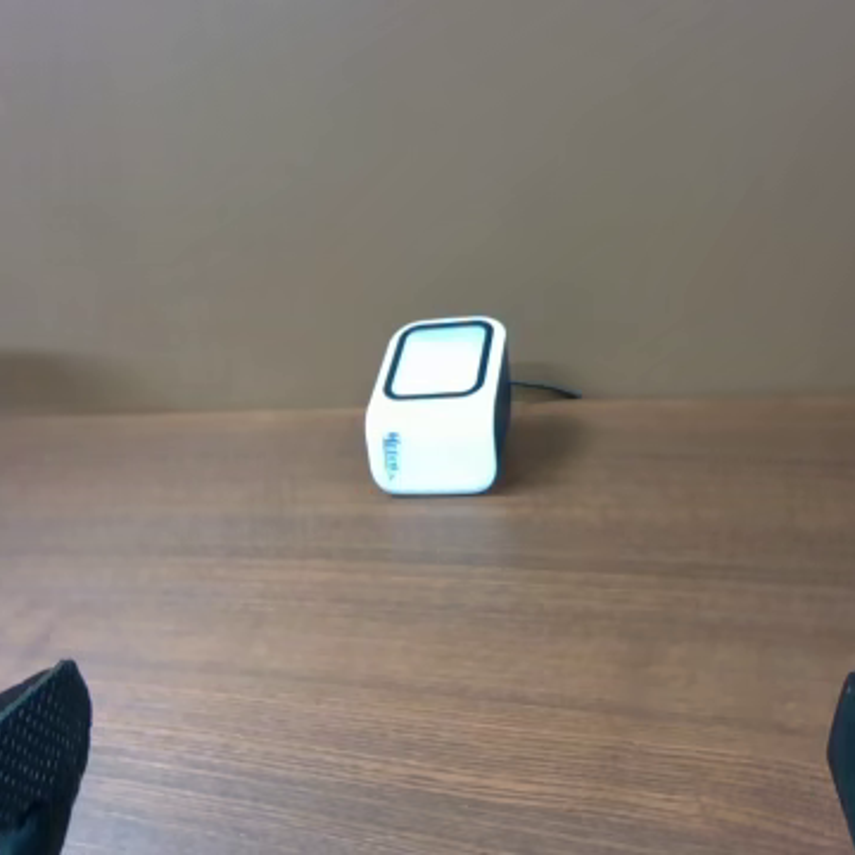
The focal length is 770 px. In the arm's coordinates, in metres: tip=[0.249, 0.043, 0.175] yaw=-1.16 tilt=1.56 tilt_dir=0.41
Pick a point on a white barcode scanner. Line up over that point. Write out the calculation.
White barcode scanner: at (440, 407)
Spot straight below the gripper: below the picture
Gap right in the picture ≈ -0.034 m
Gap up in the picture ≈ 0.399 m
Picture right, in the arm's axes = (cos(yaw), sin(yaw)) = (cos(-1.16), sin(-1.16)) = (0.399, -0.917)
Picture up, in the arm's axes = (-sin(yaw), cos(yaw)) = (0.917, 0.399)
Move = gap right × picture right + gap up × picture up = -0.034 × (0.399, -0.917) + 0.399 × (0.917, 0.399) = (0.352, 0.190) m
Goal = tip + move = (0.249, 0.043) + (0.352, 0.190) = (0.601, 0.233) m
Length of the move = √(0.352² + 0.190²) = 0.400 m
Lined up before moving (within 0.02 m)? 0.400 ≥ 0.02, so no
